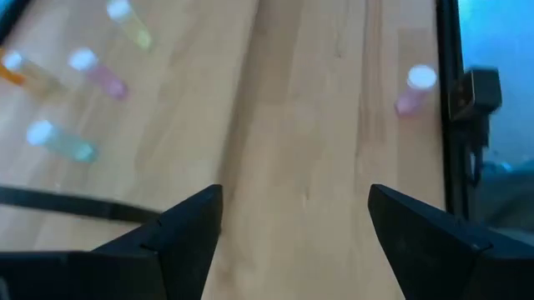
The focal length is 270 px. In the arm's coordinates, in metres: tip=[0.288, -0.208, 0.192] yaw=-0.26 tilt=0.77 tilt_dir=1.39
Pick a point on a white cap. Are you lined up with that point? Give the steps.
White cap: at (421, 74)
Going straight down, the gripper lands at: (293, 245)
Offset right in the picture ~ 0.138 m
Offset up in the picture ~ 0.160 m
Picture right, in the arm's axes = (cos(yaw), sin(yaw)) = (cos(-0.26), sin(-0.26)) = (0.966, -0.257)
Picture up, in the arm's axes = (-sin(yaw), cos(yaw)) = (0.257, 0.966)
Move = offset right * picture right + offset up * picture up = 0.138 * (0.966, -0.257) + 0.160 * (0.257, 0.966) = (0.174, 0.119) m
New position = tip + move = (0.288, -0.208) + (0.174, 0.119) = (0.462, -0.089) m
Length of the move = sqrt(0.174**2 + 0.119**2) = 0.211 m
Lined up (within 0.02 m)? 0.211 >= 0.02, so no
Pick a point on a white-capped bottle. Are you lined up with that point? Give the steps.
White-capped bottle: at (121, 12)
Going straight down, the gripper lands at: (293, 245)
Offset right in the picture ~ -0.191 m
Offset up in the picture ~ 0.248 m
Picture right, in the arm's axes = (cos(yaw), sin(yaw)) = (cos(-0.26), sin(-0.26)) = (0.966, -0.257)
Picture up, in the arm's axes = (-sin(yaw), cos(yaw)) = (0.257, 0.966)
Move = offset right * picture right + offset up * picture up = -0.191 * (0.966, -0.257) + 0.248 * (0.257, 0.966) = (-0.121, 0.289) m
New position = tip + move = (0.288, -0.208) + (-0.121, 0.289) = (0.167, 0.081) m
Length of the move = sqrt((-0.121)**2 + 0.289**2) = 0.313 m
Lined up (within 0.02 m)? 0.313 >= 0.02, so no
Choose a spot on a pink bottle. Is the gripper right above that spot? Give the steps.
Pink bottle: at (84, 62)
Going straight down, the gripper lands at: (293, 245)
Offset right in the picture ~ -0.220 m
Offset up in the picture ~ 0.182 m
Picture right, in the arm's axes = (cos(yaw), sin(yaw)) = (cos(-0.26), sin(-0.26)) = (0.966, -0.257)
Picture up, in the arm's axes = (-sin(yaw), cos(yaw)) = (0.257, 0.966)
Move = offset right * picture right + offset up * picture up = -0.220 * (0.966, -0.257) + 0.182 * (0.257, 0.966) = (-0.166, 0.232) m
New position = tip + move = (0.288, -0.208) + (-0.166, 0.232) = (0.122, 0.024) m
Length of the move = sqrt((-0.166)**2 + 0.232**2) = 0.285 m
Lined up (within 0.02 m)? 0.285 >= 0.02, so no
